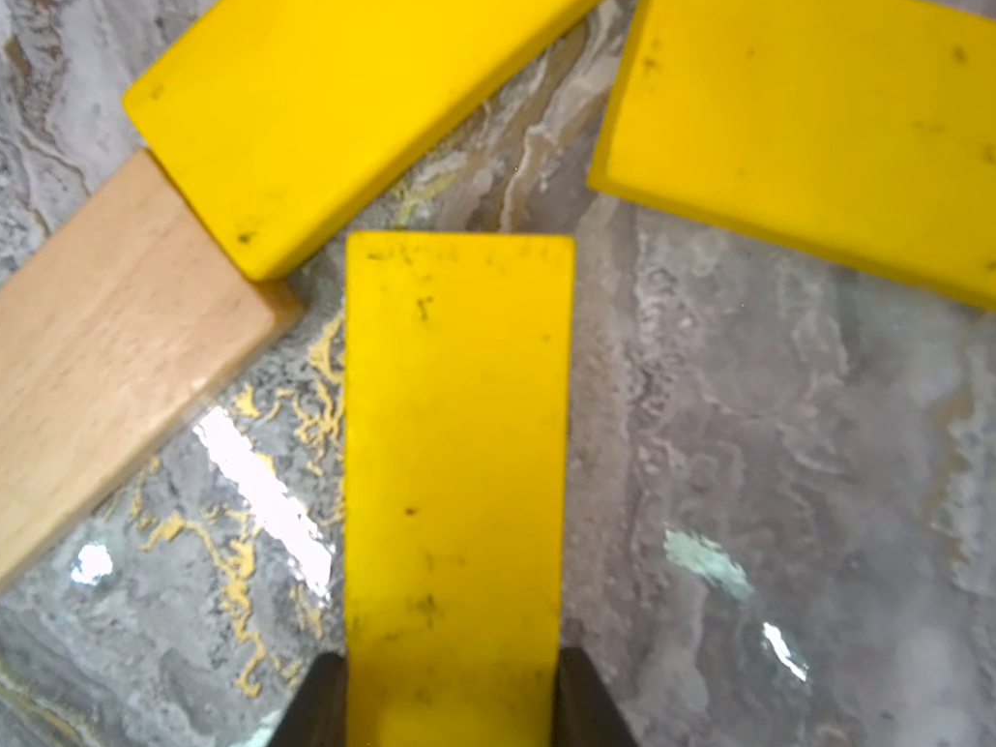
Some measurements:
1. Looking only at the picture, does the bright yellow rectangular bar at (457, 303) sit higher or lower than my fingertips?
higher
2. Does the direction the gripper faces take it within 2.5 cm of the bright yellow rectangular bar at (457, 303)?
no
